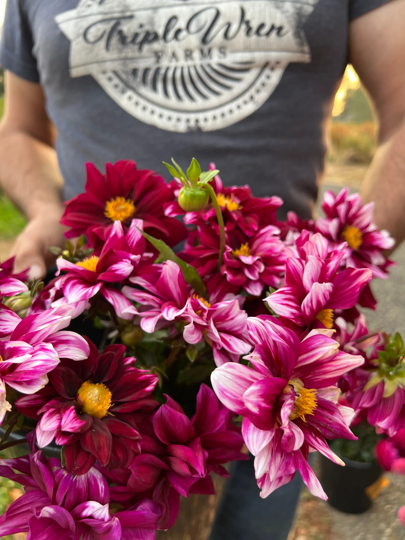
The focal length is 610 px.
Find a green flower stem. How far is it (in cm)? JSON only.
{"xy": [219, 222], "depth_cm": 48.5}
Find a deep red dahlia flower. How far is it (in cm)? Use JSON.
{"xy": [92, 408], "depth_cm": 43.2}
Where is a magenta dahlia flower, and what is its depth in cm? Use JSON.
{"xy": [287, 399], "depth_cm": 39.6}
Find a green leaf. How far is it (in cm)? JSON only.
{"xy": [182, 264], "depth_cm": 49.1}
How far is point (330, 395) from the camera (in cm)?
41.7
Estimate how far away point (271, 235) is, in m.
0.538
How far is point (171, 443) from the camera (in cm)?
44.6
